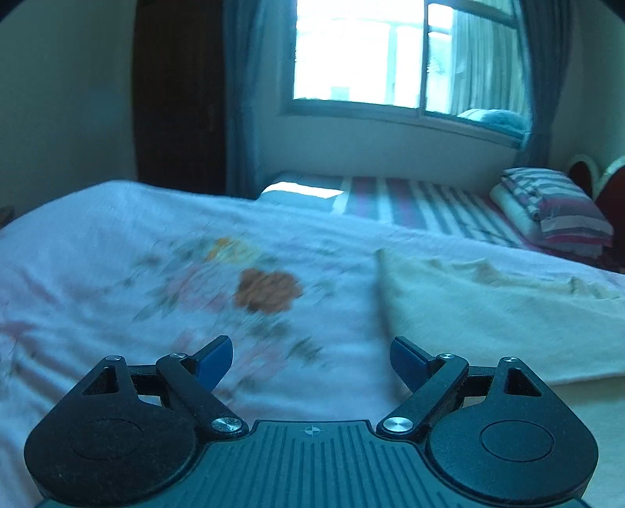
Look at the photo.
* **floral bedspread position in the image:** 156,274
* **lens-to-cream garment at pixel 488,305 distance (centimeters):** 24
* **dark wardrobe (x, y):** 176,98
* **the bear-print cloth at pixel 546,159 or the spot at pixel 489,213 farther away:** not in this picture
